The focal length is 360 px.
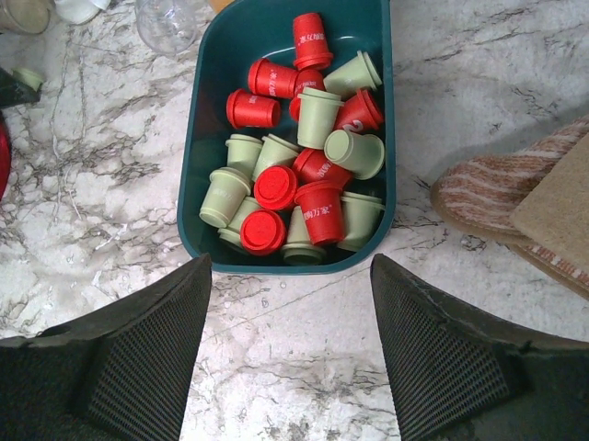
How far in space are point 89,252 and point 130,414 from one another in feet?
1.202

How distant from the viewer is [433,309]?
8.9 centimetres

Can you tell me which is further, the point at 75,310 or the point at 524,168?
the point at 75,310

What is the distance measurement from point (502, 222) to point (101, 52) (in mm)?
508

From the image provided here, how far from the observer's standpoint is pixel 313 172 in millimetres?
284

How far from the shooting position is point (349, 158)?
0.876 ft

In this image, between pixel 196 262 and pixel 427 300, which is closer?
pixel 427 300

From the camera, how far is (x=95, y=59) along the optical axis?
0.471 m

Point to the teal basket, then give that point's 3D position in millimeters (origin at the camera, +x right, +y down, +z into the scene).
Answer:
(222,64), at (-69, -147, 335)

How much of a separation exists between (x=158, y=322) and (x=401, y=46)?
323mm

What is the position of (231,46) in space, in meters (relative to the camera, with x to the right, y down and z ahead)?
(-0.061, -0.166, 0.338)

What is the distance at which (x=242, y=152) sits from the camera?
31.5 cm

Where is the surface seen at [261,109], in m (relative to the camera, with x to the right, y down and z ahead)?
(-0.031, -0.101, 0.323)

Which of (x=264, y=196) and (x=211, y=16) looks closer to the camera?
(x=264, y=196)

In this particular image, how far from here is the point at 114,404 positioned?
0.070m

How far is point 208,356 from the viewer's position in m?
0.313

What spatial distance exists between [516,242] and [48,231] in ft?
1.548

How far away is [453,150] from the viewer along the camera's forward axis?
285 mm
